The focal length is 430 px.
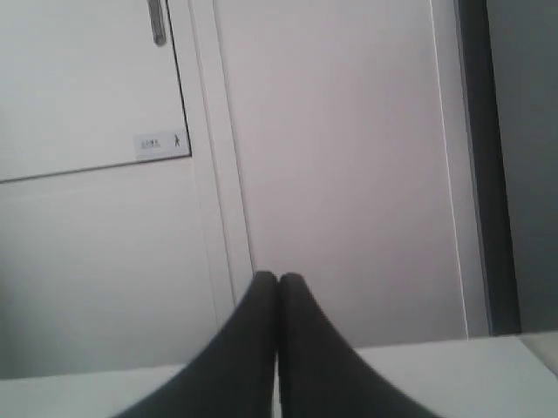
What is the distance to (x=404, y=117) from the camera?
110.3cm

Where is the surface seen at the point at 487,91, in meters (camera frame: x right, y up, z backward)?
(0.497, 0.234, -1.025)

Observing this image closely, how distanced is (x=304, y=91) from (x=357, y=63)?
0.15m

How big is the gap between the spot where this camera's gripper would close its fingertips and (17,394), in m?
0.87

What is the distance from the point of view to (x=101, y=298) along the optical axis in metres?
1.25

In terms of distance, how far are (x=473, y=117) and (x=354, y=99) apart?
0.29m

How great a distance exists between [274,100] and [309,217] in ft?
1.07

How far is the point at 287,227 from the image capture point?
3.845ft

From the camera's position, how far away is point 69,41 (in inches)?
46.16

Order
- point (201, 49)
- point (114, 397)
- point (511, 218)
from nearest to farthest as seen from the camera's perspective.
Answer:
point (114, 397), point (511, 218), point (201, 49)

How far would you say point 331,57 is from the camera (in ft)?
3.64

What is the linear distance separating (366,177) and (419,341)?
46.2 cm

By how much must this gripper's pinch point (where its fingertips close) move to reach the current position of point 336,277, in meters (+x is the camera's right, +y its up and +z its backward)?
(0.159, -0.202, -1.042)

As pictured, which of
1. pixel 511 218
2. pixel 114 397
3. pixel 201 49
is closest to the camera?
pixel 114 397

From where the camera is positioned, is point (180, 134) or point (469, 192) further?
point (180, 134)

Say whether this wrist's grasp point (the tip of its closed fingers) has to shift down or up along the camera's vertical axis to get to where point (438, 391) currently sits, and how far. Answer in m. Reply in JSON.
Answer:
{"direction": "down", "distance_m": 0.243}

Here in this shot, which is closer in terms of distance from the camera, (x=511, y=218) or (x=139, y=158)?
(x=511, y=218)

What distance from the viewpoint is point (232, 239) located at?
119.6 cm

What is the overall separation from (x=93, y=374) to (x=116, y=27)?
85.8 cm

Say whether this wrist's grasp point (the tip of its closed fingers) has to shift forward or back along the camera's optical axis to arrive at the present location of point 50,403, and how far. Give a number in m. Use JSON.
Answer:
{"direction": "forward", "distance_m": 0.606}

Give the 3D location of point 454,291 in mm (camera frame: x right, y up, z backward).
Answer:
(461, -262, -1127)

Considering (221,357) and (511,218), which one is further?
(511,218)

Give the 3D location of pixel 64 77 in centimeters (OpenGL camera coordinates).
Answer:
(-58.1, 31.2, -118.6)

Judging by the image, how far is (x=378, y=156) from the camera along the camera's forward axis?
3.672 feet

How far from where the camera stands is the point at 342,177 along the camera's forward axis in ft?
3.73

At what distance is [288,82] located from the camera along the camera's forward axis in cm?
112.9

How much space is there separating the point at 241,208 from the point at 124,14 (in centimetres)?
60.3
